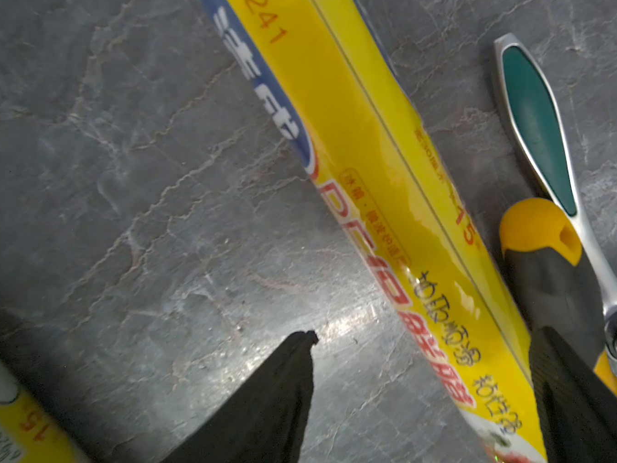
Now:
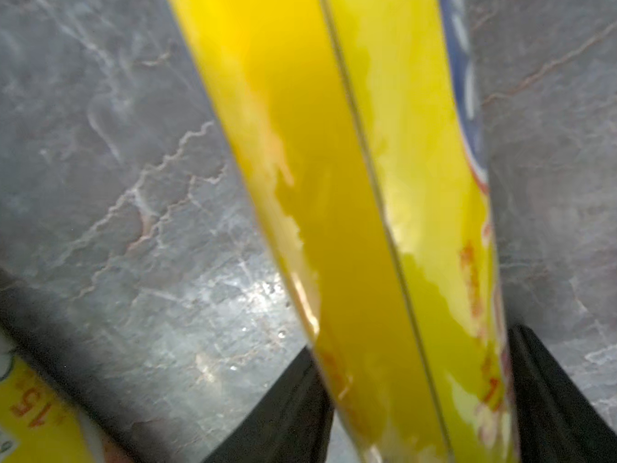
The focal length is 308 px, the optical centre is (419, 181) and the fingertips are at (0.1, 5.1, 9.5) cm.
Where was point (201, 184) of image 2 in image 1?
[176, 220]
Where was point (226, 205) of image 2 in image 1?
[194, 233]
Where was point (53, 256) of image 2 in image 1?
[59, 296]
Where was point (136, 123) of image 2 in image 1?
[131, 186]
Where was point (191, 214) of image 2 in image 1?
[169, 244]
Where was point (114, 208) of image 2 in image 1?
[111, 249]
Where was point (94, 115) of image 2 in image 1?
[102, 184]
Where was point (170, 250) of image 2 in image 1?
[153, 274]
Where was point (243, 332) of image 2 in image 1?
[209, 333]
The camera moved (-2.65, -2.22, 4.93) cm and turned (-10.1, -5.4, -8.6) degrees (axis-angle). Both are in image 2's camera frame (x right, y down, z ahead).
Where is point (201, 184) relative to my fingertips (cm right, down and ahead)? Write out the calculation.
Same point in image 1: (176, 220)
Lens distortion: small
With the camera's turn undone = (176, 220) rotated by (10.1, 5.4, 8.6) degrees = (220, 133)
Disparity in y = 133 - 184 = -51 px
Pixels from centre = 133 - 181 = -48 px
Depth = (focal length · move down - pixels from centre · move ahead) / disparity = (308 · (-2.22) - (-48) · 4.93) / (-51) = (-683.76 - (-236.64)) / (-51) = -447.12 / (-51) = 8.8 cm
Right of the camera = (x - centre x) · depth / focal length = (201 - 419) · 8.8 / 308 = -6.2 cm
Down from the camera = (y - centre y) · depth / focal length = (184 - 181) · 8.8 / 308 = 0.1 cm
Offset = (right, down, depth) - fingertips = (-6.2, 0.1, 8.8) - (0.1, 5.1, 9.5) = (-6.3, -5.0, -0.7) cm
Would the fingertips close on that exact spot? no
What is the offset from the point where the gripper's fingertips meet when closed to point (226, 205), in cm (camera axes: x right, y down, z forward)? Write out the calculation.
Same point in image 1: (194, 233)
Lens distortion: small
With the camera's turn undone = (194, 233) rotated by (10.1, 5.4, 8.6) degrees = (236, 147)
Disparity in y = 147 - 205 = -58 px
Pixels from centre = 147 - 181 = -34 px
Depth = (focal length · move down - pixels from centre · move ahead) / disparity = (308 · (-2.22) - (-34) · 4.93) / (-58) = (-683.76 - (-167.62)) / (-58) = -516.14 / (-58) = 8.9 cm
Right of the camera = (x - centre x) · depth / focal length = (226 - 419) · 8.9 / 308 = -5.6 cm
Down from the camera = (y - centre y) · depth / focal length = (205 - 181) · 8.9 / 308 = 0.7 cm
Offset = (right, down, depth) - fingertips = (-5.6, 0.7, 8.9) - (0.1, 5.1, 9.5) = (-5.7, -4.4, -0.6) cm
Would the fingertips close on that exact spot? no
